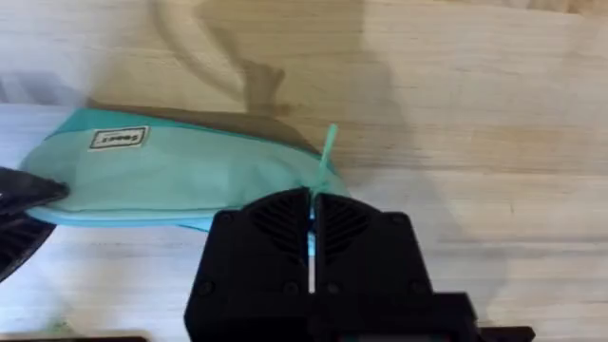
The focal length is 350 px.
The bag seen at 171,171 or pixel 470,267, farther from camera? Return JSON. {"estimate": "pixel 470,267"}
Is pixel 138,213 in excess of 8.5 centimeters from the lens? Return JSON. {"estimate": true}
In this picture, how far from the camera is pixel 14,24, in centimeters? Return JSON. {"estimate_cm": 22}
